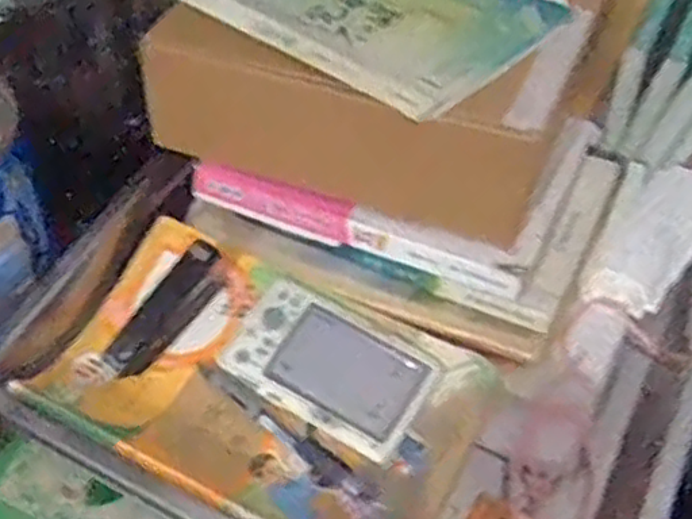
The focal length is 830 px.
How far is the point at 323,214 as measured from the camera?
1.857 feet

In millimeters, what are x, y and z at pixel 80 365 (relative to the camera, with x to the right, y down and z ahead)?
(-177, 70, 535)

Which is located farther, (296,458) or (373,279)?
(373,279)

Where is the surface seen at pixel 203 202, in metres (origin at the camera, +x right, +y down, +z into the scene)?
(-0.103, -0.041, 0.597)

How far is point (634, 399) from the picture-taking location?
57.0 centimetres

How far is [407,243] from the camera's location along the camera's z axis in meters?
0.55

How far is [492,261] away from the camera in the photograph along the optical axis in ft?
1.77

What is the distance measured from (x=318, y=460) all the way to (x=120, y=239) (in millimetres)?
213

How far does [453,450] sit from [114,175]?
0.30 m

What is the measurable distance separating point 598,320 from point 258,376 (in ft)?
0.75

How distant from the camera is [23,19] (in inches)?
21.01

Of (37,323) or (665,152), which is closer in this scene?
(37,323)

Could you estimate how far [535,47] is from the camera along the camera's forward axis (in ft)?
1.80

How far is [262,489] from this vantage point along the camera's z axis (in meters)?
0.49

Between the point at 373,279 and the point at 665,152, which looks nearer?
the point at 373,279

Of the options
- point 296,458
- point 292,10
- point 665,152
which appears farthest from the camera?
point 665,152

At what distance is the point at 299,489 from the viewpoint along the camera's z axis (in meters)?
0.49

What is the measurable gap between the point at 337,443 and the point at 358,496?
1.40 inches

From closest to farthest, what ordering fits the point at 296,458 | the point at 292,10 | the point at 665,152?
1. the point at 296,458
2. the point at 292,10
3. the point at 665,152

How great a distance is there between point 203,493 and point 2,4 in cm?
33.7

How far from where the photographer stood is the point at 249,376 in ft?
1.75

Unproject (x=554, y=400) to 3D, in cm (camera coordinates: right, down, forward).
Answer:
(12.9, 9.0, 55.0)

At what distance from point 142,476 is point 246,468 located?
0.233 feet
